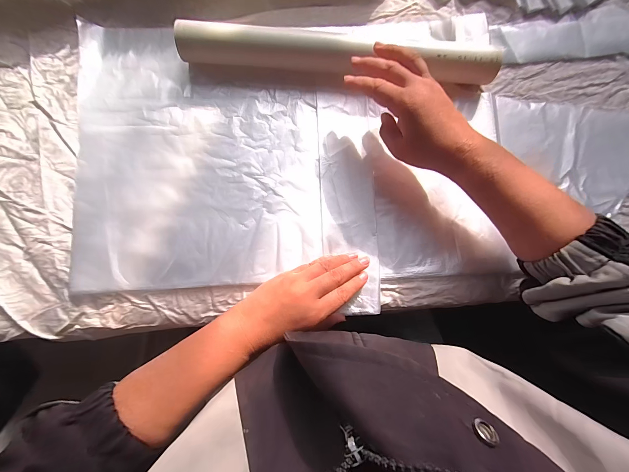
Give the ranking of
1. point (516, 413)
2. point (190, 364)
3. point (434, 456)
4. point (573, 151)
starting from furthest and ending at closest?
point (573, 151) → point (190, 364) → point (516, 413) → point (434, 456)

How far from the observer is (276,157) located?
322mm

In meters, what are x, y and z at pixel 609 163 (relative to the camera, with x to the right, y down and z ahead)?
(0.357, -0.088, 0.329)

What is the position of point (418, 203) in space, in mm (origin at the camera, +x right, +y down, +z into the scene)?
(122, -38, 319)

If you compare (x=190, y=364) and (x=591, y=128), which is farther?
(x=591, y=128)

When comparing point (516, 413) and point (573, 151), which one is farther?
point (573, 151)

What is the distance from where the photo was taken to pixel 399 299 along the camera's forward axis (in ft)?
1.016

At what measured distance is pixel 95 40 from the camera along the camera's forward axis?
0.320 metres

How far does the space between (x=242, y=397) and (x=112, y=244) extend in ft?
0.738

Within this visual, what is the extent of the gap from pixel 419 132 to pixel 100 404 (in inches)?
13.89

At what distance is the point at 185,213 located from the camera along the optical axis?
0.309 meters

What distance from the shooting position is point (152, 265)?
0.983 feet

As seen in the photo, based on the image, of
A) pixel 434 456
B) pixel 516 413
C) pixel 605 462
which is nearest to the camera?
pixel 434 456

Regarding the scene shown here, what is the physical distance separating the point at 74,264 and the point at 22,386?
30.9 cm

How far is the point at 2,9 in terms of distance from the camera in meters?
0.326

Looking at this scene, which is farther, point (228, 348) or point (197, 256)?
point (197, 256)

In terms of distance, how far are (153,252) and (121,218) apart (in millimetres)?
54

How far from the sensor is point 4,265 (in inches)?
11.65

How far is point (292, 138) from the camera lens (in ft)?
1.065

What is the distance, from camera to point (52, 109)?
316 millimetres

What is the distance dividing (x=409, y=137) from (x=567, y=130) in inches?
9.24

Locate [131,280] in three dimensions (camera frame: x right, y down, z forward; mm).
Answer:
(-199, 48, 297)

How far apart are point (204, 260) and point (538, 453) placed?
0.296 meters
